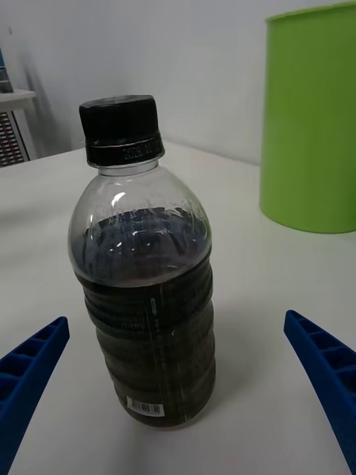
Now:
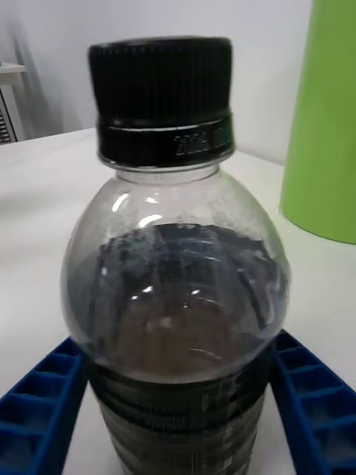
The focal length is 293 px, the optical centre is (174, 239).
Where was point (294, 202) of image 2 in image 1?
[269, 199]
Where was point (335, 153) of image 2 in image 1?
[295, 154]
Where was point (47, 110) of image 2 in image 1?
[57, 130]
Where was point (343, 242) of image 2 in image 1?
[312, 231]
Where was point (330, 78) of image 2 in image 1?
[284, 93]
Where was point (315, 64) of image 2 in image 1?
[272, 82]
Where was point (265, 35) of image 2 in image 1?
[243, 55]
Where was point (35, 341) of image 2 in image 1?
[48, 317]
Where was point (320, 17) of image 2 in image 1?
[271, 45]
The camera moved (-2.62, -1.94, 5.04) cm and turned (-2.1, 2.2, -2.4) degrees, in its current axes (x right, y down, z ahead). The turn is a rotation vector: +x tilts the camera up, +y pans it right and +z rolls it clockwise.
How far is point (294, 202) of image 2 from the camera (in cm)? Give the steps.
Same point in image 1: (269, 199)
Lens distortion: small
With the camera's turn undone = (269, 199) rotated by (2.1, -2.2, 2.4) degrees = (259, 192)
Disparity in x = 259 − 294 = -35 px
Pixels from centre = 259 − 174 = 85 px
Depth = (focal length × move right − pixels from centre × move ahead) ÷ disparity = (293 × (-2.62) − 85 × 5.04) ÷ (-35) = (-767.66 − 428.4) ÷ (-35) = -1196.06 ÷ (-35) = 34.2 cm
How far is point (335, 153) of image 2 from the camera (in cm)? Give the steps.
Same point in image 1: (295, 154)
Lens distortion: small
With the camera's turn undone = (295, 154) rotated by (2.1, -2.2, 2.4) degrees = (287, 149)
Disparity in x = 287 − 335 = -48 px
Pixels from centre = 287 − 174 = 113 px
Depth = (focal length × move right − pixels from centre × move ahead) ÷ disparity = (293 × (-2.62) − 113 × 5.04) ÷ (-48) = (-767.66 − 569.52) ÷ (-48) = -1337.18 ÷ (-48) = 27.9 cm
